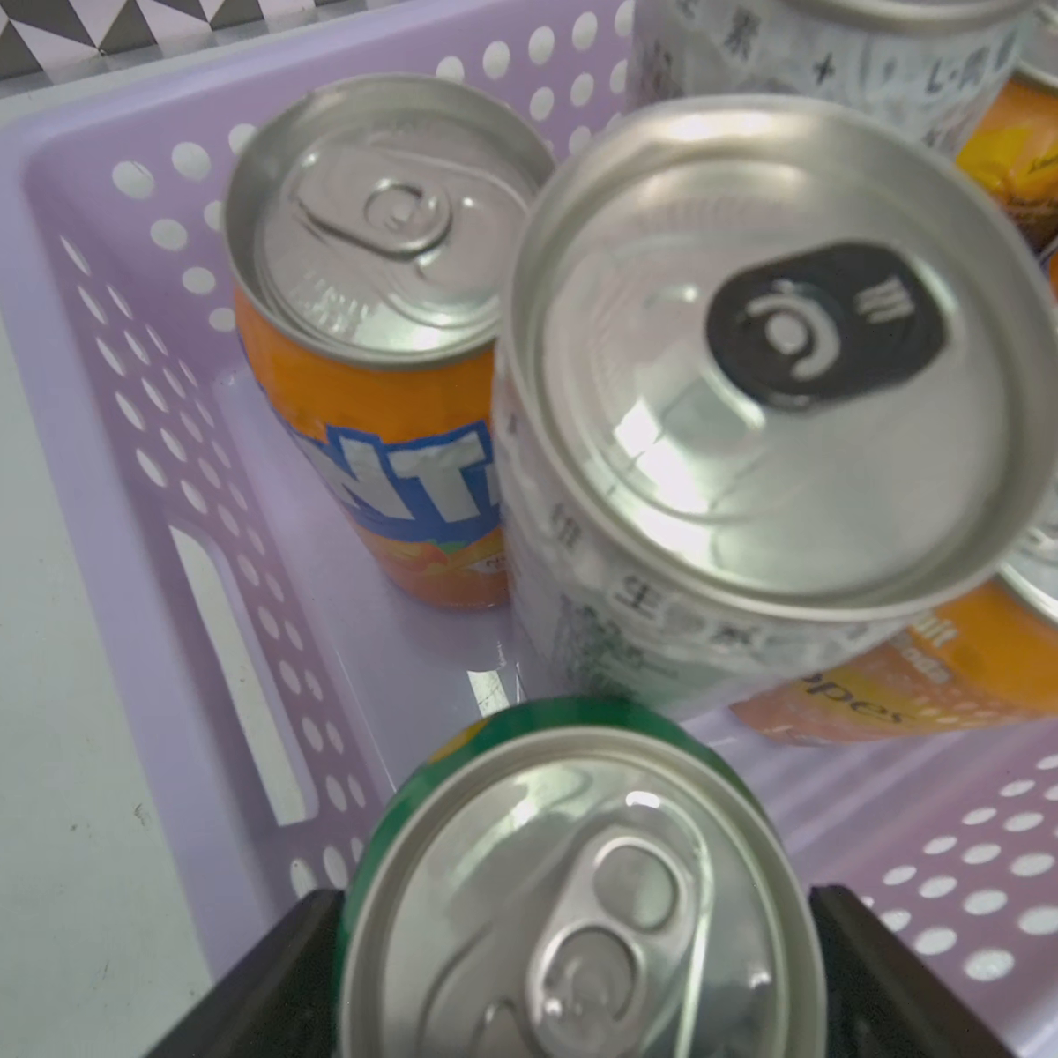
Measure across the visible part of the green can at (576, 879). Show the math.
Actual size ≈ 5.5 cm
Edge pixels: (355, 879), (793, 879)
Size in pixels = 793 - 355 = 438 px
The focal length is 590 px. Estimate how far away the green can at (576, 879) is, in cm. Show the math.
Distance = focal length · actual size / size in pixels = 590 · 5.5 / 438 = 7.4 cm
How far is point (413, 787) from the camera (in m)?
0.080
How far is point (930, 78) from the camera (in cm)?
7.7
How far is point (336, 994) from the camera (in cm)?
7.3
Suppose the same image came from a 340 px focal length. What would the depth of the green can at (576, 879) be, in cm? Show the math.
Distance = focal length · actual size / size in pixels = 340 · 5.5 / 438 = 4.3 cm
